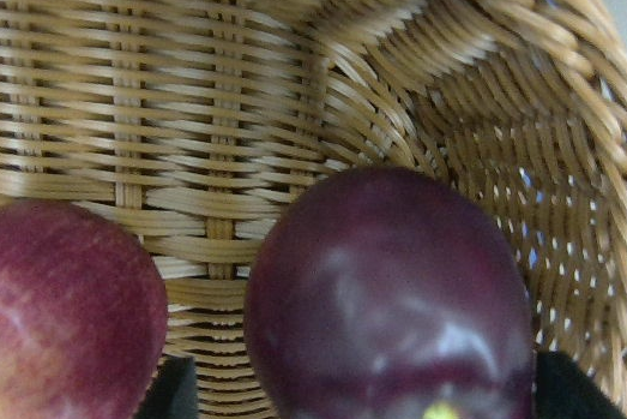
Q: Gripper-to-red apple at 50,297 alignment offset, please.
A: 7.6 centimetres left and 2.9 centimetres up
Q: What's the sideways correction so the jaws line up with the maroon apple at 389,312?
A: 0.4 centimetres right
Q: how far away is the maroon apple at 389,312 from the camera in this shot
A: approximately 12.8 centimetres
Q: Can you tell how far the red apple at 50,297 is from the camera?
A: approximately 13.3 centimetres
